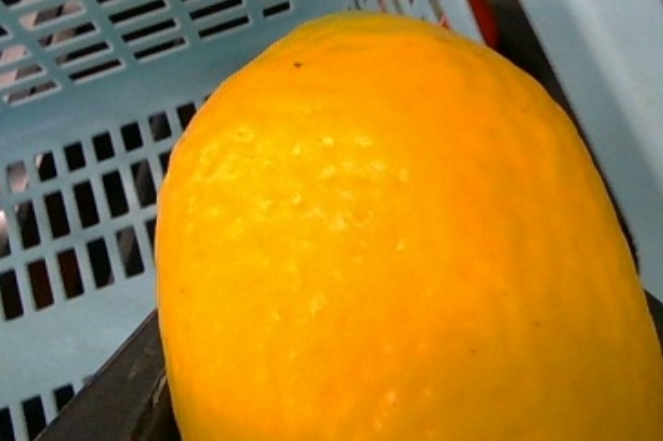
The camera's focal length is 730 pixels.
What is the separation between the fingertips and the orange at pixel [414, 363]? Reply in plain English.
Looks like 40 millimetres.
